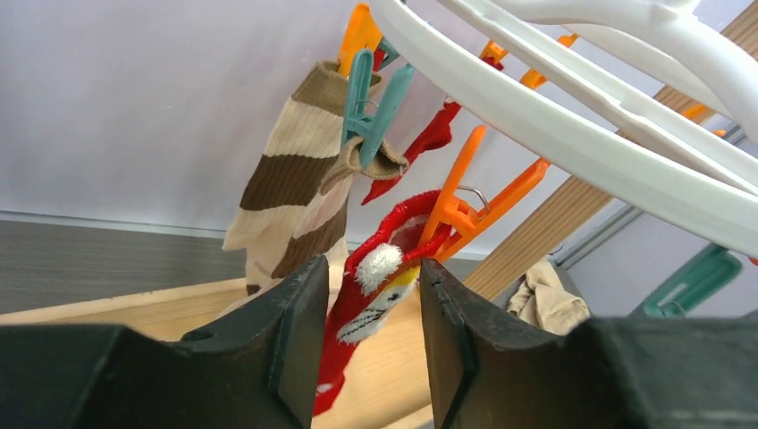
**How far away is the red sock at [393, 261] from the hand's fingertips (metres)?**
It measures 0.015 metres.

